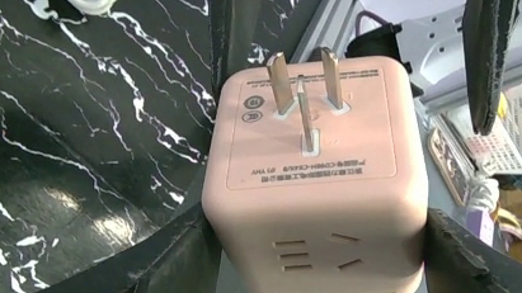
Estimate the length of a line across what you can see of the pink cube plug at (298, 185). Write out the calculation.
True size ≈ 5.5 cm
Edges: (204, 192), (425, 176)
Size in the image = √((425 − 204)² + (192 − 176)²) = 222 px
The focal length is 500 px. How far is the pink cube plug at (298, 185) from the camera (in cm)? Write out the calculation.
Depth = focal length × true size ÷ size in the image = 500 × 5.5 ÷ 222 = 12.4 cm
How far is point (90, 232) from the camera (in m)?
0.347
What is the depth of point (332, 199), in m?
0.118
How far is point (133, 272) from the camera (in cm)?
8.8
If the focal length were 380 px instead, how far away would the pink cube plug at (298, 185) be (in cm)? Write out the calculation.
Depth = focal length × true size ÷ size in the image = 380 × 5.5 ÷ 222 = 9.4 cm
